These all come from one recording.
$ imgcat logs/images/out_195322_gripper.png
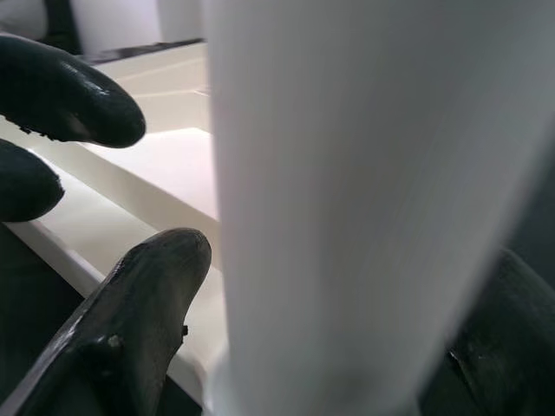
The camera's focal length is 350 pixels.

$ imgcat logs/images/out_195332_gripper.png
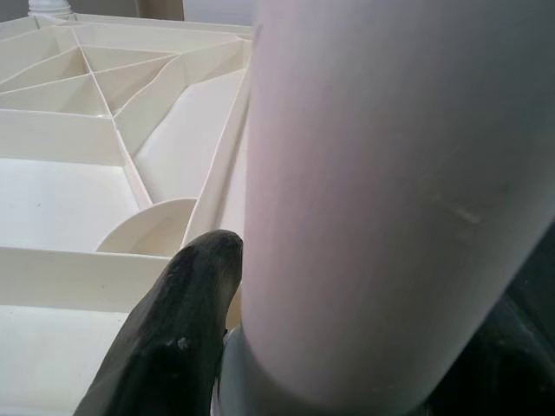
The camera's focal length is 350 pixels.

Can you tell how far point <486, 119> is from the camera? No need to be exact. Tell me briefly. Depth: 4cm.
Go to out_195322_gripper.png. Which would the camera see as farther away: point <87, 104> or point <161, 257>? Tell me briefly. Probably point <87, 104>.
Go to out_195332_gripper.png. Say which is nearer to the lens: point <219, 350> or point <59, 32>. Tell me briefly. That's point <219, 350>.
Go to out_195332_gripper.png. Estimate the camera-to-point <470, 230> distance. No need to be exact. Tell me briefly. Looks like 5cm.
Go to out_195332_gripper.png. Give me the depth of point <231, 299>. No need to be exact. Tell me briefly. It's 7cm away.
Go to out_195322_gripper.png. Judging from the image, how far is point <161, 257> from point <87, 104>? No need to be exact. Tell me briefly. 6cm
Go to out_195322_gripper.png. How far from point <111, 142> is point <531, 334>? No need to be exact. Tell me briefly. Straight line: 11cm.
